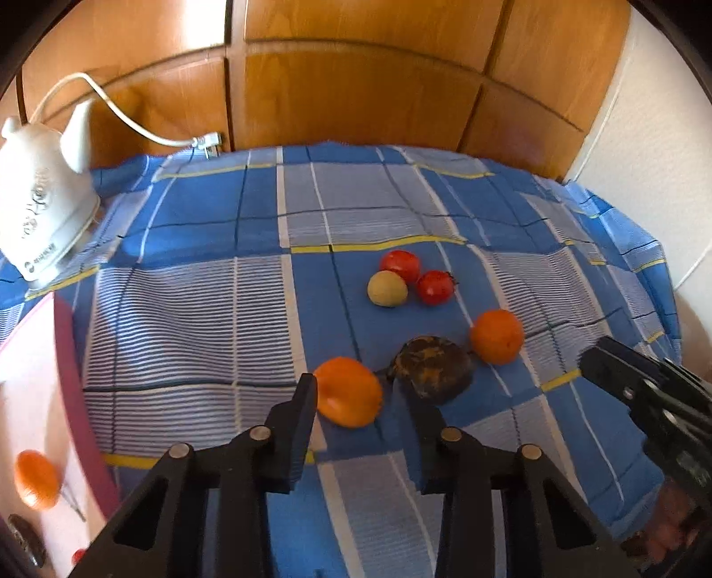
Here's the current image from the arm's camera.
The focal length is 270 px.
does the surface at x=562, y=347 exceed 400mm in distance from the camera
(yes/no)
No
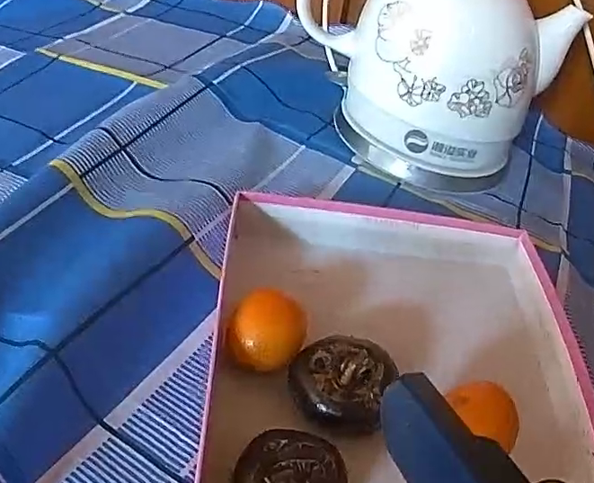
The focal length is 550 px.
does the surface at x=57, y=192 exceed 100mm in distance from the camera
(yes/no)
Yes
